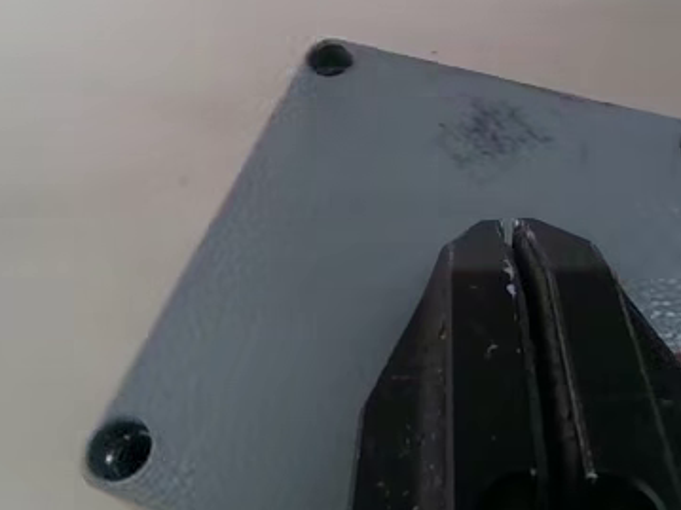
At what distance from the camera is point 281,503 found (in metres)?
0.09

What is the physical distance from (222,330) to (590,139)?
6.1 centimetres

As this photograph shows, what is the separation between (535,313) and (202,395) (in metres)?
0.05

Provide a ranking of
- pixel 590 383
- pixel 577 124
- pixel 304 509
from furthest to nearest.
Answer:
pixel 577 124 > pixel 304 509 > pixel 590 383

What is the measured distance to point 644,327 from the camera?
0.07m

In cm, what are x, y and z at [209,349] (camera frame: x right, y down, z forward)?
(-1.7, 1.2, 10.3)

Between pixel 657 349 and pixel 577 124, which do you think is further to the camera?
pixel 577 124

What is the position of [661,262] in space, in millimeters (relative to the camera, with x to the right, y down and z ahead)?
(45, 1, 101)

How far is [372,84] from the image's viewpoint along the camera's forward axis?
12.1 cm

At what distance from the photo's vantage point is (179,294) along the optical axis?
0.353ft

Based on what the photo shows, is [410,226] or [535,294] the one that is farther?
[410,226]

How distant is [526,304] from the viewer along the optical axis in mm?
80

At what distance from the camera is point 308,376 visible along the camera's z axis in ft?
0.33

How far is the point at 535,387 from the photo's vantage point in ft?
0.22

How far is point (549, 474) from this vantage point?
6.3 centimetres

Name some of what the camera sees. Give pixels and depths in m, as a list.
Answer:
- grey lid [403,226]: 0.108 m
